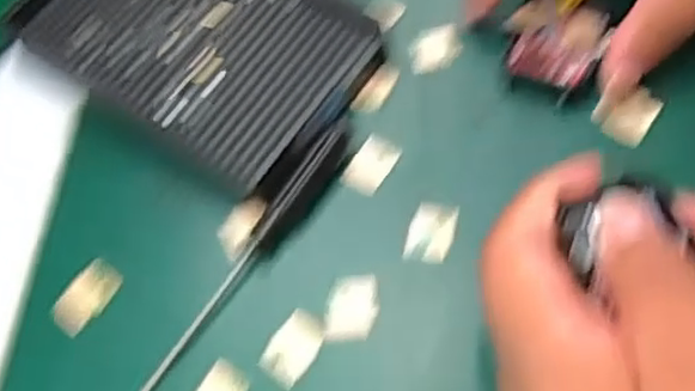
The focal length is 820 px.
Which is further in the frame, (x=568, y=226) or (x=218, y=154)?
(x=218, y=154)

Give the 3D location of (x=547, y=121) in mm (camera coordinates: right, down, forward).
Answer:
(79, -29, 324)

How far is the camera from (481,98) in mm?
328

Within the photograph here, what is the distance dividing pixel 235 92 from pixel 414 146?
0.242 feet

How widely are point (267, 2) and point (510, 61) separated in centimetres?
10.2

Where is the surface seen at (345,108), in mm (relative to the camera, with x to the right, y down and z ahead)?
(-1, -34, 321)

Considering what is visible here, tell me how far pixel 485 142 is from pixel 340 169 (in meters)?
0.058

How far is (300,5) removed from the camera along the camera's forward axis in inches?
13.22

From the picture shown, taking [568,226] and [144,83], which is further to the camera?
[144,83]

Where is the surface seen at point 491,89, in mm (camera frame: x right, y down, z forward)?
(58, -43, 328)

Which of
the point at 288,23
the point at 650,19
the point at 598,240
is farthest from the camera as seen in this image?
the point at 288,23

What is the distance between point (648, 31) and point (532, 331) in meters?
0.147

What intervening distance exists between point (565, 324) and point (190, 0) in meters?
0.212

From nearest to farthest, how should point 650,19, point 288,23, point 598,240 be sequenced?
point 598,240, point 650,19, point 288,23

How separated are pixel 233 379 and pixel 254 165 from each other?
0.257 feet

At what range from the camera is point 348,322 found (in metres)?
0.292

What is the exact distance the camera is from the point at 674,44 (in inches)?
12.14

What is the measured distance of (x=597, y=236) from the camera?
0.237 meters

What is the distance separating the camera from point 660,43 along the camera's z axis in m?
0.306

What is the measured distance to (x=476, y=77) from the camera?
1.088 ft

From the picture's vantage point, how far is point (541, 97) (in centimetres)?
32.4

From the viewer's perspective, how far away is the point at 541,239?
0.235 meters

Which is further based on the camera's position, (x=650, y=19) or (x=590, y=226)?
(x=650, y=19)
